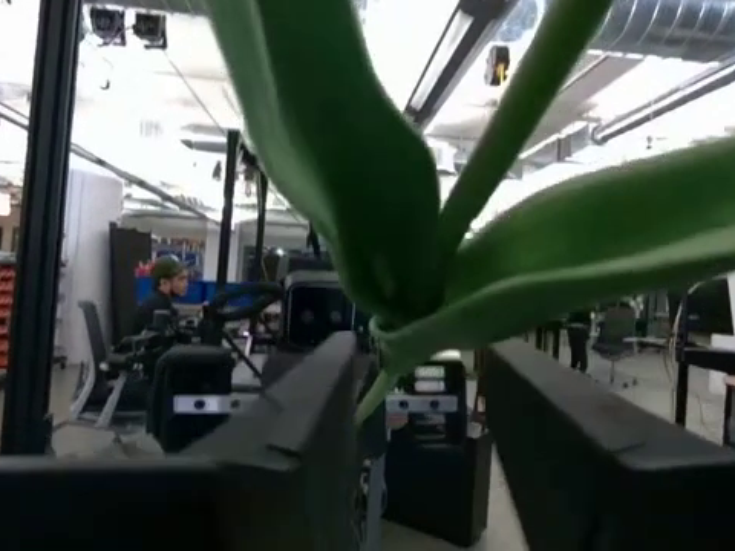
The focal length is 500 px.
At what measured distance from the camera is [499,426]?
0.304ft

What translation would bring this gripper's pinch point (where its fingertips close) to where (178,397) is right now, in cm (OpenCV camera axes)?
(-12.2, 5.5, 18.5)

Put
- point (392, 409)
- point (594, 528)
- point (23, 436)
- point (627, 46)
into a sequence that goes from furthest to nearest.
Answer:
point (627, 46) → point (23, 436) → point (392, 409) → point (594, 528)

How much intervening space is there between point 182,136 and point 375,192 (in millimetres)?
5122

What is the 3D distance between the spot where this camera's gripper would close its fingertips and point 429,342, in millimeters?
27

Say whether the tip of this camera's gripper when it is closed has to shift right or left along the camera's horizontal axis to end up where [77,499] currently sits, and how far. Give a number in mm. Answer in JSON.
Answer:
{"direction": "left", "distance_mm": 29}

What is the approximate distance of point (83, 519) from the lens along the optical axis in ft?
0.113

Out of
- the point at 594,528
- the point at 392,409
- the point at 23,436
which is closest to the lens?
the point at 594,528

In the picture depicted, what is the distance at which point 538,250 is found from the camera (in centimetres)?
7.5

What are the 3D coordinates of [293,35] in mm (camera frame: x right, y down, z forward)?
(-9, -29, 60)

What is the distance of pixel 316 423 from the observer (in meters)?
0.067

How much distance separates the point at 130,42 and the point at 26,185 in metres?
3.312

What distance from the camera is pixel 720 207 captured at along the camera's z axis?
6.3 cm

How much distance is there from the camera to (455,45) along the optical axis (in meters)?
2.137

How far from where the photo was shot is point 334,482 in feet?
0.270

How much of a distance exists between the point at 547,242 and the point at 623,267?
0.012 m

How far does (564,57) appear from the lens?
0.065 meters

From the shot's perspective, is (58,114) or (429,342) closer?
(429,342)

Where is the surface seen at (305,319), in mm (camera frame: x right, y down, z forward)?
(-42, 30, 338)

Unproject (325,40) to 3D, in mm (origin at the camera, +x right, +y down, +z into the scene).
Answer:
(-5, -29, 61)

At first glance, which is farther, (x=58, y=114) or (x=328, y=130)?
(x=58, y=114)

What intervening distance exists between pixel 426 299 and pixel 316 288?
25.6cm

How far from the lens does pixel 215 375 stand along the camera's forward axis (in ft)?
0.994

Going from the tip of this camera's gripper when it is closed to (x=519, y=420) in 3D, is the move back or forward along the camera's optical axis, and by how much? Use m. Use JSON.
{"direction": "back", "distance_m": 0.025}

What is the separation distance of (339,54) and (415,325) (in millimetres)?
43

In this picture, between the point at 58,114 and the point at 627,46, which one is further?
the point at 627,46

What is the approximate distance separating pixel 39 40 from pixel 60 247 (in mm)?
237
